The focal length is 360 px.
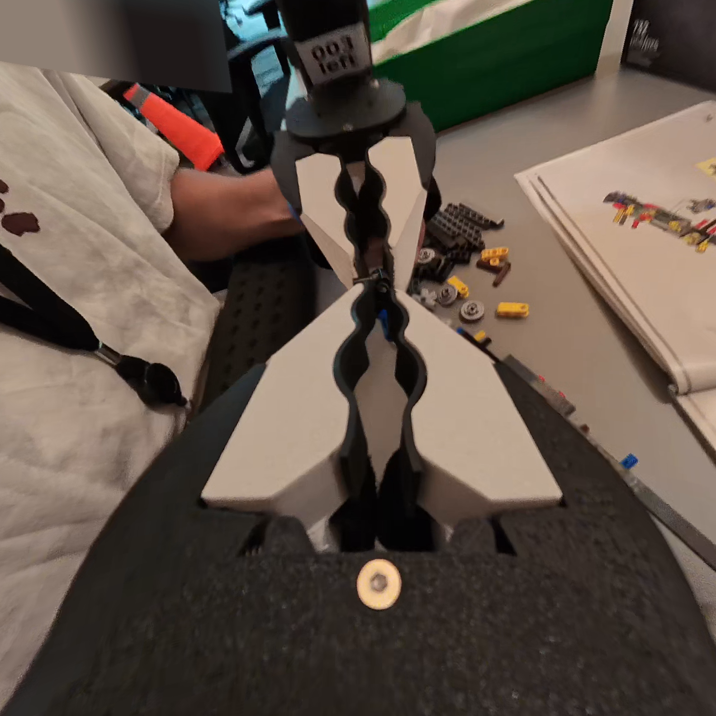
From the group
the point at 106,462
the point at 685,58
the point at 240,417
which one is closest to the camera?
the point at 240,417

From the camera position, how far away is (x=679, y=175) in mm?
279

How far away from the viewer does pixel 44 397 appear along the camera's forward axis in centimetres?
21.0

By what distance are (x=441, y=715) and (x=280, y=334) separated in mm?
307

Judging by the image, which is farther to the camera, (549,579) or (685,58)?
(685,58)

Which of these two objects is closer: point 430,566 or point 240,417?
point 430,566

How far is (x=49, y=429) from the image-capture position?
0.207 meters

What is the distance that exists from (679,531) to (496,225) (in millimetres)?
265

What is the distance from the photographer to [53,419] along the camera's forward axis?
0.688ft

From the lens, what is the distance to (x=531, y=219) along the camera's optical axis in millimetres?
319

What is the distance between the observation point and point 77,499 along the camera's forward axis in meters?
0.209

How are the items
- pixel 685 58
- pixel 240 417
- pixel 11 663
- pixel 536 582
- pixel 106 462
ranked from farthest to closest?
pixel 685 58 > pixel 106 462 > pixel 11 663 > pixel 240 417 > pixel 536 582

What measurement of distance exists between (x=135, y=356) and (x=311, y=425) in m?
0.233

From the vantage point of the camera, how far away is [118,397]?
0.246m

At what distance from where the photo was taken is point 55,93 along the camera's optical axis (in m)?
0.272

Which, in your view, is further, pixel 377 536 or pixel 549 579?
pixel 377 536

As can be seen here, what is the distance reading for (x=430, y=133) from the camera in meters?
0.188

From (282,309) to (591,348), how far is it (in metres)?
0.259

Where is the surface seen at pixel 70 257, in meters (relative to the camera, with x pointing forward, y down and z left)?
(0.245, -0.066, 0.183)

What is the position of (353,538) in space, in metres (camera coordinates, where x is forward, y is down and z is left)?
(0.224, 0.105, 0.001)

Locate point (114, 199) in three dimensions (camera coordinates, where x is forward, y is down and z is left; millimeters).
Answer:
(291, -125, 187)

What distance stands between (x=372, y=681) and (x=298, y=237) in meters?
0.398

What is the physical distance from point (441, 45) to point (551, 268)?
273 mm
